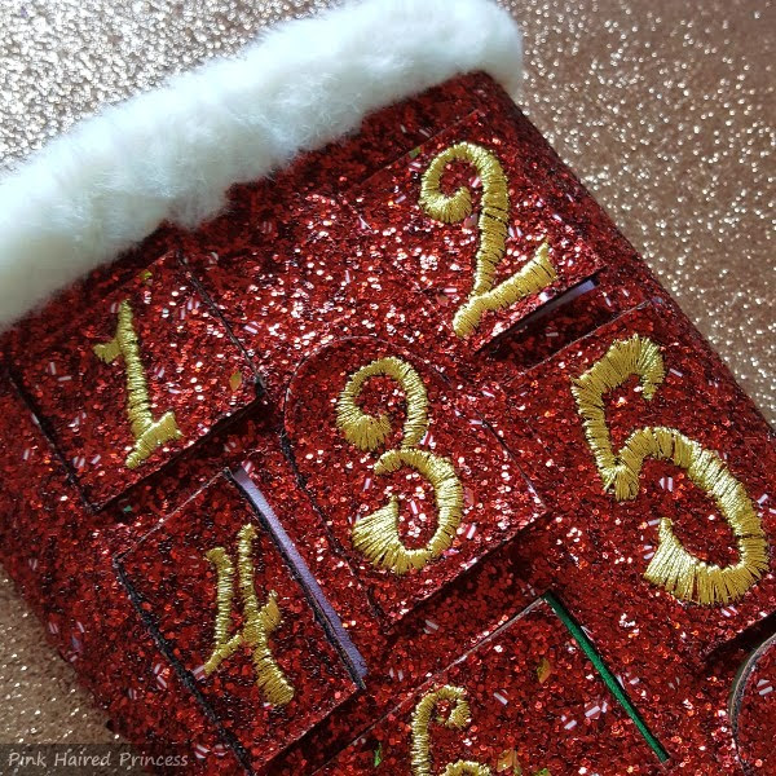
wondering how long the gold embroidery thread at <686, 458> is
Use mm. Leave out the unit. 41
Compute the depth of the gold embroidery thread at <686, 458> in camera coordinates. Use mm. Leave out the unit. 204
